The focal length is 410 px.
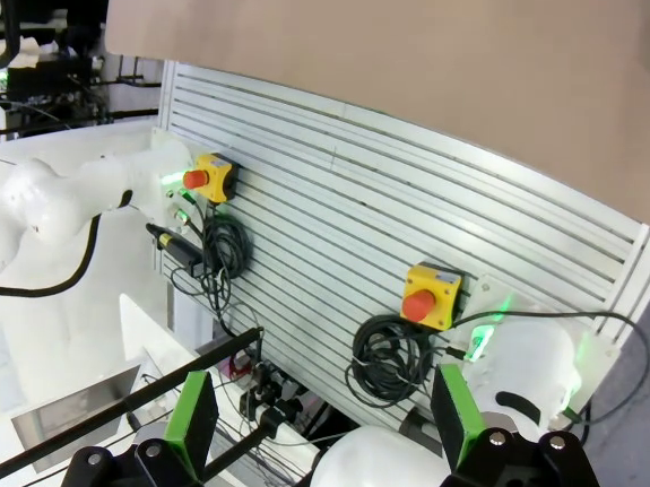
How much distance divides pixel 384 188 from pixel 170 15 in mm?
491

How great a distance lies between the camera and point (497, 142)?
38.8 centimetres

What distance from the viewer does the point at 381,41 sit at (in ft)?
1.410

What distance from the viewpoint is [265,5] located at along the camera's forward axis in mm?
505

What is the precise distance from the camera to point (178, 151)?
86.4cm

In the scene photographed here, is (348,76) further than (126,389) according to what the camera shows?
No

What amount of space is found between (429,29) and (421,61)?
1.47 inches

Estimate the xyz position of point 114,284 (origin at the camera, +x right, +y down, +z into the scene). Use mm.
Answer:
(-1158, 216, 2059)

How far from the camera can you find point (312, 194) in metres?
0.721

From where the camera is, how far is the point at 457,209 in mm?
572

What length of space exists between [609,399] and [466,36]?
1.394 metres

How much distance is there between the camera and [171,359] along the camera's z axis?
103.1 cm

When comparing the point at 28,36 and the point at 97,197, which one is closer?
the point at 97,197

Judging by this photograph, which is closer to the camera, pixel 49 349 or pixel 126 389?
pixel 126 389

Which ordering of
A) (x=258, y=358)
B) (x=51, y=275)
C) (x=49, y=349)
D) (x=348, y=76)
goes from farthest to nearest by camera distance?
(x=49, y=349) → (x=51, y=275) → (x=258, y=358) → (x=348, y=76)

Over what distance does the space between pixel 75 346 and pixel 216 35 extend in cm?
208.5

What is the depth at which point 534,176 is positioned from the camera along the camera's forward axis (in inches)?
19.45

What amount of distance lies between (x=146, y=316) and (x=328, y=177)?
68.2cm

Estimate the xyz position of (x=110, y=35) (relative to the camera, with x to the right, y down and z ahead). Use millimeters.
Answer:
(-481, -475, 759)

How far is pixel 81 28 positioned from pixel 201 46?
108.16 inches

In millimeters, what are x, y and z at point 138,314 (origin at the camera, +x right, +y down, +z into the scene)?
(-527, 198, 1070)

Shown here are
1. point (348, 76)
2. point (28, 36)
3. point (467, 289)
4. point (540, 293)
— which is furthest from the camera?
point (28, 36)

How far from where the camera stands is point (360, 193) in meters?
0.664
